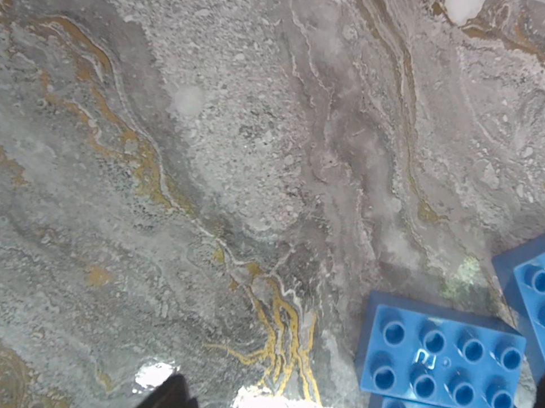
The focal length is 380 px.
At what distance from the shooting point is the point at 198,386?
0.17m

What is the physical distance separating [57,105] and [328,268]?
12.4 centimetres

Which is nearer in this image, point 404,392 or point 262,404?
point 404,392

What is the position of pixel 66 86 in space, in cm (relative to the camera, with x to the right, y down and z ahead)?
(-7.8, -4.5, 17.3)

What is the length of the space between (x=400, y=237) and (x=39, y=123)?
0.498 feet

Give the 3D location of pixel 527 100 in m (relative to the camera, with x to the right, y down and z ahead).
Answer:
(0.116, -0.044, 0.150)

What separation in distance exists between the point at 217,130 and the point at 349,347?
103 mm

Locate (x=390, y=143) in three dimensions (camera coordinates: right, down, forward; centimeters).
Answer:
(5.2, -2.5, 15.9)

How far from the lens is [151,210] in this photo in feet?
0.56

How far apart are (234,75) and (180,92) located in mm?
23

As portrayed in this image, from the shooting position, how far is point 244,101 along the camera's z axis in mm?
165

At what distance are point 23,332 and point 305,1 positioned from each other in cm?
16.7

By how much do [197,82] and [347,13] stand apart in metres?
0.07

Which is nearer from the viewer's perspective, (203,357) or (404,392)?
(404,392)

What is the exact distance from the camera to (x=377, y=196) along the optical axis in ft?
0.53

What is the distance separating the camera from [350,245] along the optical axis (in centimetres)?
16.3

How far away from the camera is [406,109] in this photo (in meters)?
0.16

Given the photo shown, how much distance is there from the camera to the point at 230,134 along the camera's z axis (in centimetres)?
16.7

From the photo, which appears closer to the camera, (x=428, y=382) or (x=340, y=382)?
(x=428, y=382)

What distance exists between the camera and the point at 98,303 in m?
0.18

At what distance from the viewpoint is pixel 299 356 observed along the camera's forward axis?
0.17m
